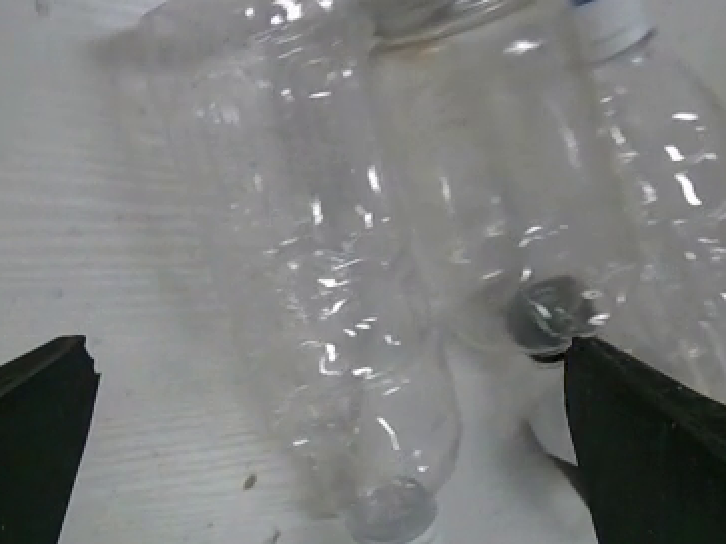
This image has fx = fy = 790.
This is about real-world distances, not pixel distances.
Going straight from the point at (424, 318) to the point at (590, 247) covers 7.6 centimetres.
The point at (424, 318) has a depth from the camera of 31.3 centimetres.
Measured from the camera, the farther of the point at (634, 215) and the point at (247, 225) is the point at (634, 215).
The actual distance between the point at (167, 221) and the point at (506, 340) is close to 15.2 centimetres.
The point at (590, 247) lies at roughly 32.5 centimetres from the camera.
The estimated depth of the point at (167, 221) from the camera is 25.6 centimetres.
